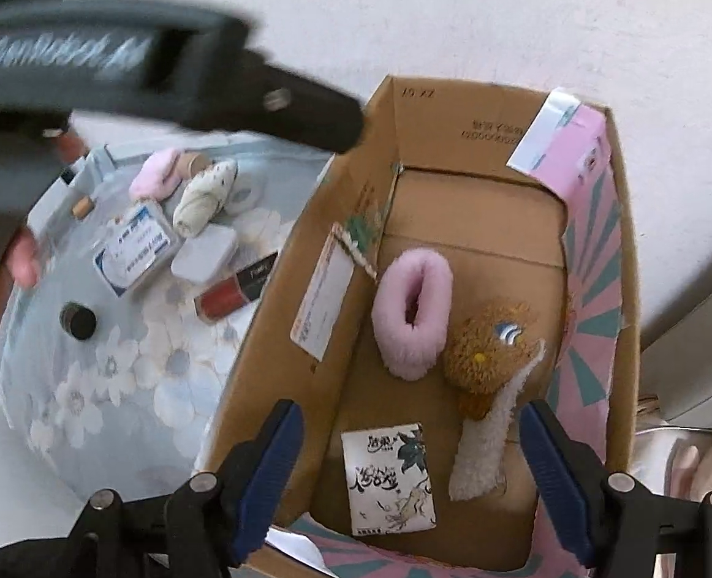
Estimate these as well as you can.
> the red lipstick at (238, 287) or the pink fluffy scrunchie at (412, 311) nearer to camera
pink fluffy scrunchie
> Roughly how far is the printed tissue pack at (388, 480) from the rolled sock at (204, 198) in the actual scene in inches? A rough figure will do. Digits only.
11
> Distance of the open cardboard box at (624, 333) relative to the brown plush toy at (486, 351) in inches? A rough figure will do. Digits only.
3
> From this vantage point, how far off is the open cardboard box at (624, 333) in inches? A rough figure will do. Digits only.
5
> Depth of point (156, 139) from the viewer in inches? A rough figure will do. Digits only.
15
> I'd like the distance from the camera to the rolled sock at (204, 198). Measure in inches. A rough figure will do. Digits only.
13
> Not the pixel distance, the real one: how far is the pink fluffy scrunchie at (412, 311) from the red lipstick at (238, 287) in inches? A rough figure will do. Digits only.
5
